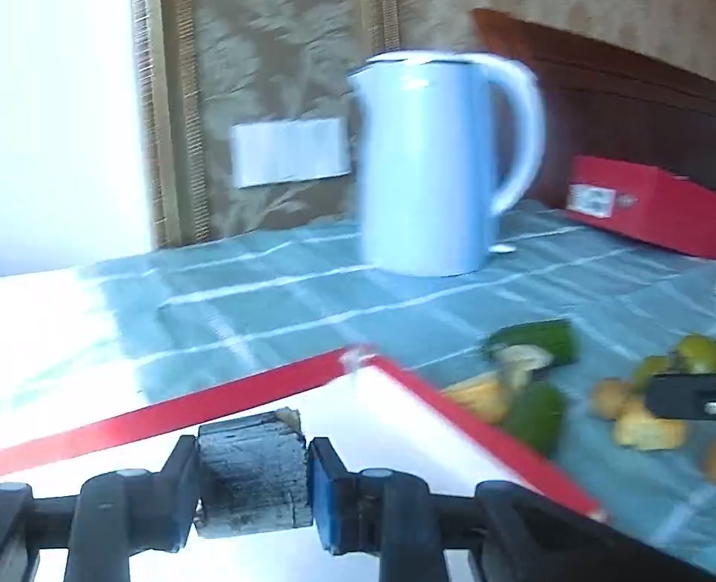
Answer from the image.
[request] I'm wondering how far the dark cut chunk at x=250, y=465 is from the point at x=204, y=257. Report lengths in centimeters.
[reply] 53
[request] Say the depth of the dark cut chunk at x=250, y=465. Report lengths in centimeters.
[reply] 13
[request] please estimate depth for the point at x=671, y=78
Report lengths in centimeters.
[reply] 139
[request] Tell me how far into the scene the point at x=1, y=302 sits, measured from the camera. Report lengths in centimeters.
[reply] 49
